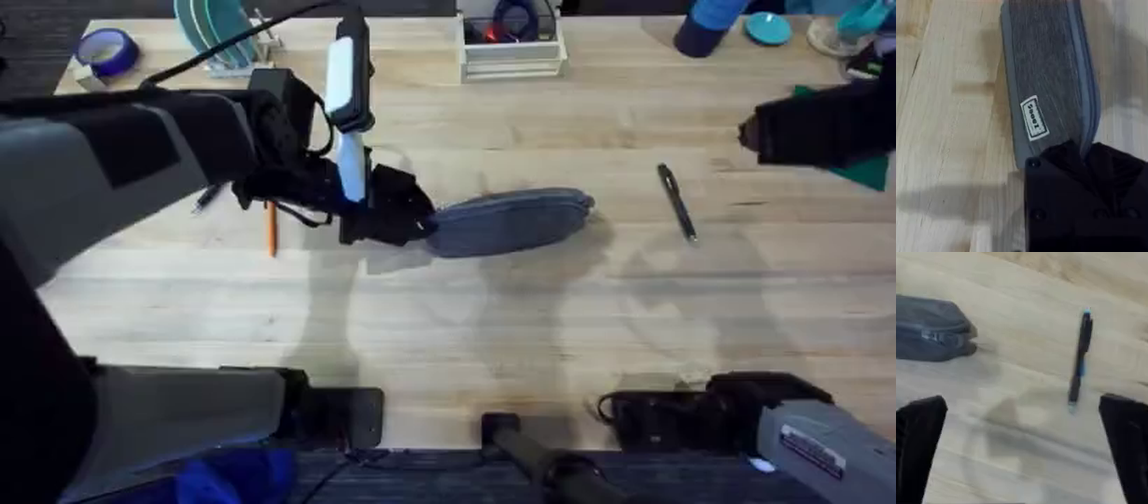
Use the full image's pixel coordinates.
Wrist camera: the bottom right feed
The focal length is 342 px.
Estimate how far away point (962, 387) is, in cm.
48.0
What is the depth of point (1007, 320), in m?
0.485
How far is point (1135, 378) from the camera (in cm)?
49.1
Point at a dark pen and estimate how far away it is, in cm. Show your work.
Location: (1081, 359)
Edge pixels: (1072, 407), (1089, 311)
Span in pixels = √((1089 - 1072)² + (407 - 311)²) = 97 px
Actual span ≈ 13.8 cm
Distance from the camera = focal length · actual span / span in pixels = 342 · 13.8 / 97 = 48.7 cm
